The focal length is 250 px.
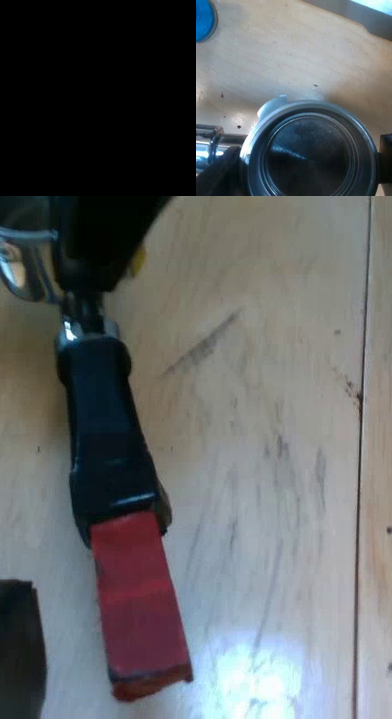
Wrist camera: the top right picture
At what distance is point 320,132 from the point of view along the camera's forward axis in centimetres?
11.5

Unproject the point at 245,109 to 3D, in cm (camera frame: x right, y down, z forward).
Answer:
(-5.1, 1.2, 27.2)

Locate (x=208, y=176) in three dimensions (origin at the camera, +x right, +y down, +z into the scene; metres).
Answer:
(-0.027, 0.025, 0.081)

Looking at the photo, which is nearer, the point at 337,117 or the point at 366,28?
the point at 337,117

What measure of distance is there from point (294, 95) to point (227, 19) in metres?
0.109

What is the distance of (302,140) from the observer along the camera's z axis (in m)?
0.115

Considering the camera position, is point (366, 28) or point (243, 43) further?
point (243, 43)

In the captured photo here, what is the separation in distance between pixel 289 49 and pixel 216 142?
15.3 cm

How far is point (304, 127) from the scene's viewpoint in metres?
0.115

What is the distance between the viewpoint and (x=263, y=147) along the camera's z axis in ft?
0.367

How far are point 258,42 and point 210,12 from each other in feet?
0.185

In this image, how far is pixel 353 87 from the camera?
9.77 inches

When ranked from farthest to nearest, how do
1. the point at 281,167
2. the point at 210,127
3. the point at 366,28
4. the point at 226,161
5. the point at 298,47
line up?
the point at 298,47 → the point at 366,28 → the point at 210,127 → the point at 281,167 → the point at 226,161

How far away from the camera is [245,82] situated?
272mm

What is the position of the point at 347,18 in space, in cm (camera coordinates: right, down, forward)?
(5.3, -8.0, 25.0)

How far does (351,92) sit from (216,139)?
0.153 meters

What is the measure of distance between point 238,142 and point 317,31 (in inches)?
6.38

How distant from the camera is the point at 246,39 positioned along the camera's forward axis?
272mm

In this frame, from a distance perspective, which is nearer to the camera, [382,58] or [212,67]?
[382,58]

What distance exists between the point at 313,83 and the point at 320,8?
0.076 m

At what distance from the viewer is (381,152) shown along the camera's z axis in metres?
0.109

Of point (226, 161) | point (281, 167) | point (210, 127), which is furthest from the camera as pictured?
point (210, 127)

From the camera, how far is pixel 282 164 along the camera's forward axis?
0.114m
